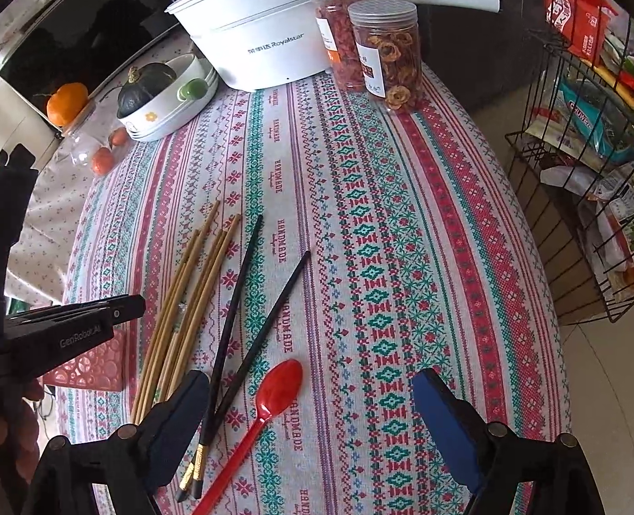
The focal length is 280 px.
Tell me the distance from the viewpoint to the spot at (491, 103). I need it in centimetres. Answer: 60.4
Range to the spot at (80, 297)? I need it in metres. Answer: 0.286
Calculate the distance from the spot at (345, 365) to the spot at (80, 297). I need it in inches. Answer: 14.3
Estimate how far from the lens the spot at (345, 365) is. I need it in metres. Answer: 0.176
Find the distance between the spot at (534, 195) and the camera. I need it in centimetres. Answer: 31.5
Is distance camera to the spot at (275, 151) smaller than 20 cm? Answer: no
